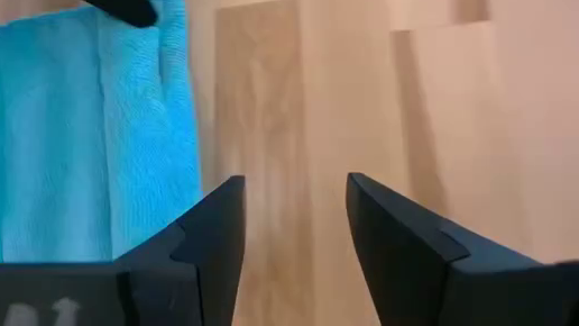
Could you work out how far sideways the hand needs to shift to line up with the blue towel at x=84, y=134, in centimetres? Left 10.2 centimetres
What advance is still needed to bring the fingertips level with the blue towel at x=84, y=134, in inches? Around 3.1 inches
